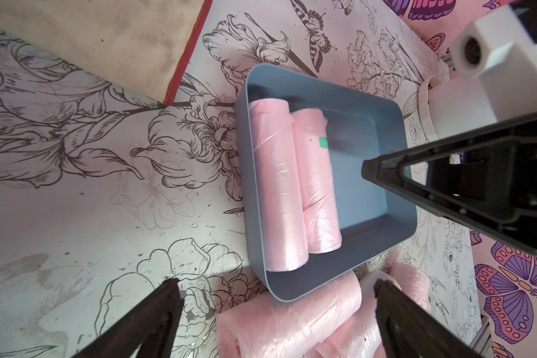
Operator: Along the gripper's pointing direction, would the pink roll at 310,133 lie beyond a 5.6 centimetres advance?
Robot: Yes.
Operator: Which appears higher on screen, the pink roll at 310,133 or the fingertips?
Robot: The pink roll at 310,133.
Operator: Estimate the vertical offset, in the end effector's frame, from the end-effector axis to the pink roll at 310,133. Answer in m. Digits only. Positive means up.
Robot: +0.038
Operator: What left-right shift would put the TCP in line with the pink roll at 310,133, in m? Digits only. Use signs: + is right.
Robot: +0.027
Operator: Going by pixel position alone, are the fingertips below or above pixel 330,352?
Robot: Above.
